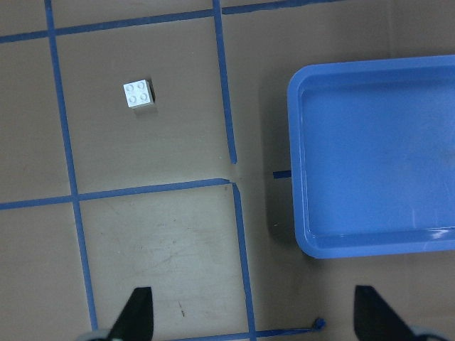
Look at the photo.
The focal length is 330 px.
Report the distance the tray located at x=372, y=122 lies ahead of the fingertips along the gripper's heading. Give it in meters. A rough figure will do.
Approximately 0.31 meters.
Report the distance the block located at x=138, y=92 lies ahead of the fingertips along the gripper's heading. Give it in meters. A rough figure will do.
Approximately 0.31 meters.
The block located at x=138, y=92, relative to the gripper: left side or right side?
Left.
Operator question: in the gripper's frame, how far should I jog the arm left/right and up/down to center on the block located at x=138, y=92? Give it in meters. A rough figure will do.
0.14 meters left and 0.14 meters up.
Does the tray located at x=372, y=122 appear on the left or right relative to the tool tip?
Right.
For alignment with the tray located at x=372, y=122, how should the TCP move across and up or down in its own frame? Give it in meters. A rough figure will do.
0.19 meters right and 0.09 meters up.
